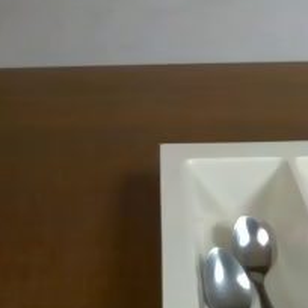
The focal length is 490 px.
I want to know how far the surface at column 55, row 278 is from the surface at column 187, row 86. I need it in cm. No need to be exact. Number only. 30
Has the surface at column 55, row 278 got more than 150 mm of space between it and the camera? yes
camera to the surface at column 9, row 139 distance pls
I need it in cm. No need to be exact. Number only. 48
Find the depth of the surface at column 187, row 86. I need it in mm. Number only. 562
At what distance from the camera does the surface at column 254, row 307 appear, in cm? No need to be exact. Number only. 30
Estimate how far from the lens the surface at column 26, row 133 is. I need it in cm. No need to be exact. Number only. 49
